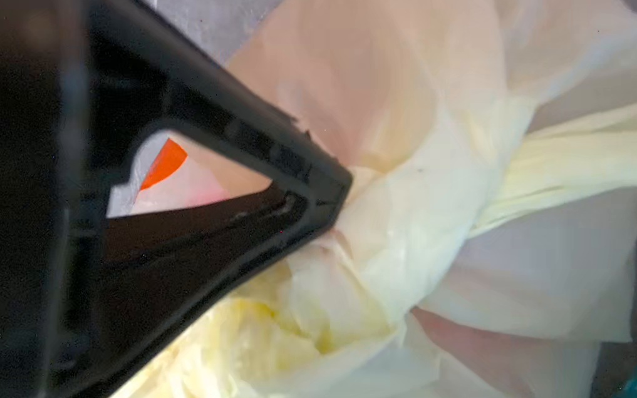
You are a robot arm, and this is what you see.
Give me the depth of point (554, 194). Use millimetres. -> 125 millimetres
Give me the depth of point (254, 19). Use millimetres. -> 268 millimetres
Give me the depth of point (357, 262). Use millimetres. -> 113 millimetres
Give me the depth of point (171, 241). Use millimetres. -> 84 millimetres
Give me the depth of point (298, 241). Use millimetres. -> 107 millimetres
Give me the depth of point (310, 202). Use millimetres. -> 102 millimetres
